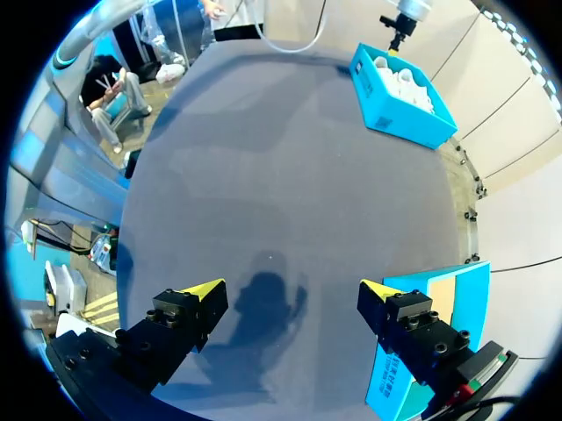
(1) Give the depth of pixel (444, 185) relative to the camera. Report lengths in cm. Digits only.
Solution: 46.0
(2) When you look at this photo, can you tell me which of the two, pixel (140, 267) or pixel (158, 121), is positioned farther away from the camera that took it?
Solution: pixel (158, 121)
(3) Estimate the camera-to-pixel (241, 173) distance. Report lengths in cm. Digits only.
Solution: 38.5
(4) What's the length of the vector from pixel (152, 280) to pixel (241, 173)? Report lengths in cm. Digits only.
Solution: 31.8
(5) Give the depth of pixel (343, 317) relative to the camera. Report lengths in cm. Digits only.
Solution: 33.3
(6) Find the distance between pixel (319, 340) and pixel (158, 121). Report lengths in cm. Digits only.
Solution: 72.3
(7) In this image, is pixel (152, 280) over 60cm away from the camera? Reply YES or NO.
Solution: NO
